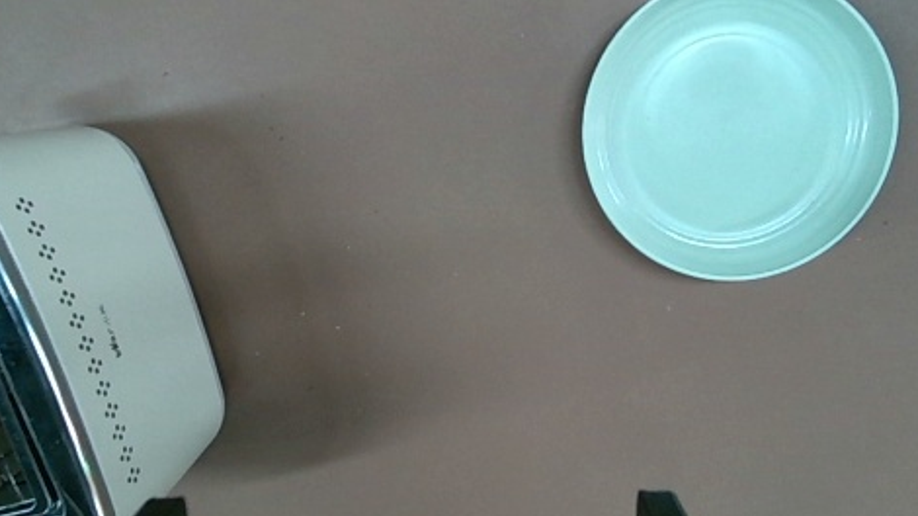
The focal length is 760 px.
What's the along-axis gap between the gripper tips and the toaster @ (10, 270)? Roughly 0.206 m.
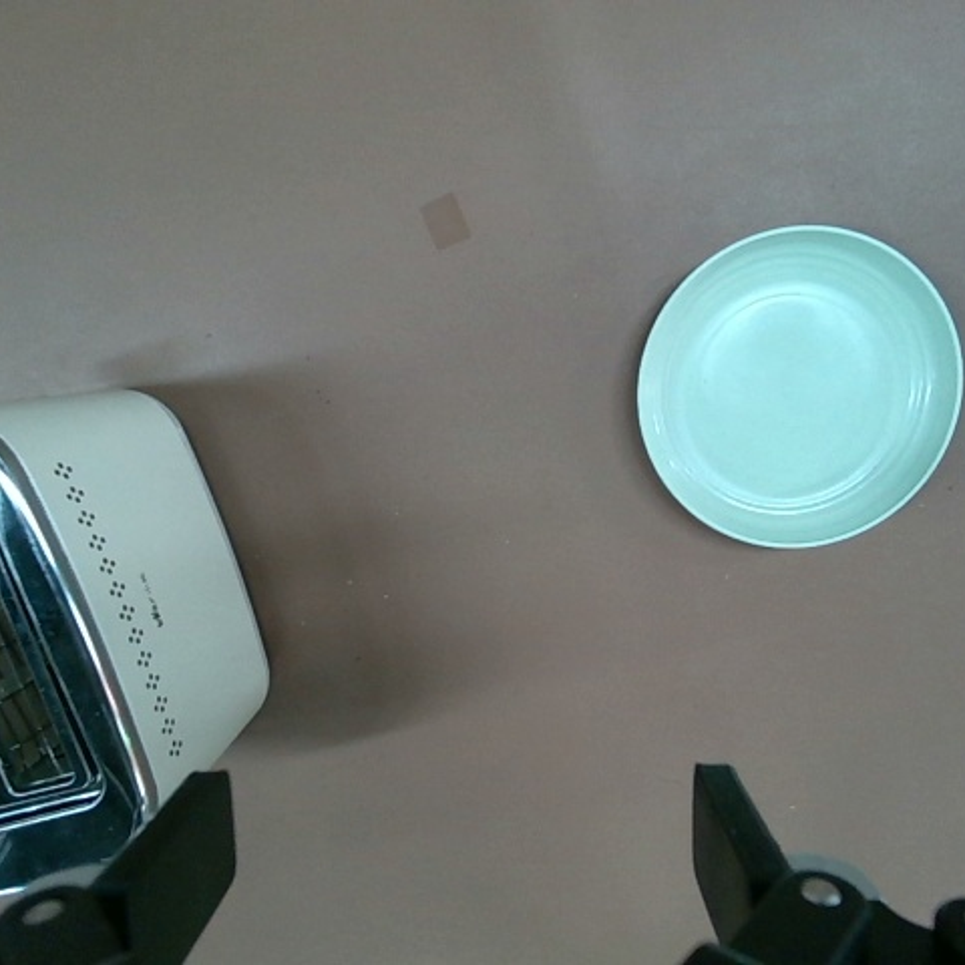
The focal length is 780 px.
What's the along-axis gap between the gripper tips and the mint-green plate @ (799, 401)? Roughly 0.345 m.
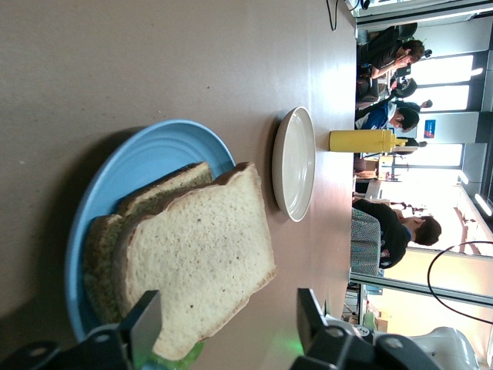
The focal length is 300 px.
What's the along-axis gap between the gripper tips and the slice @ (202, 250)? Roughly 0.055 m.
